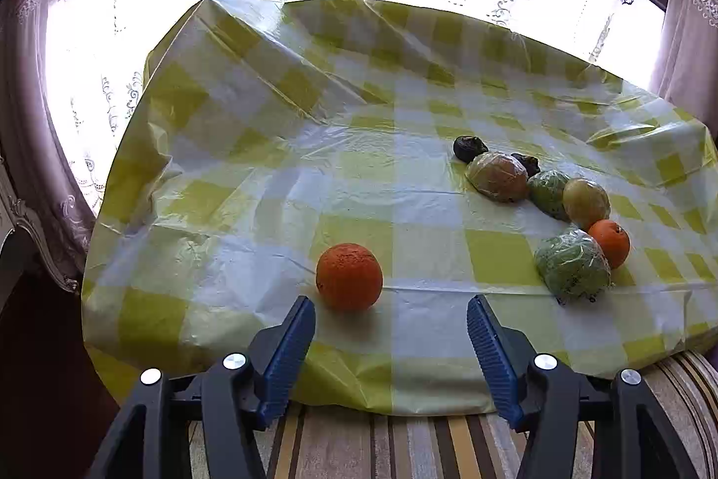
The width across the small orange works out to 4 cm.
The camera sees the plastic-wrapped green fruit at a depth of 19 cm.
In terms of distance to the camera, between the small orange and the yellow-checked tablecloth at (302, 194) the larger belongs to the yellow-checked tablecloth.
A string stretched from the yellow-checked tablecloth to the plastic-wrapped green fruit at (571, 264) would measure 21 cm.
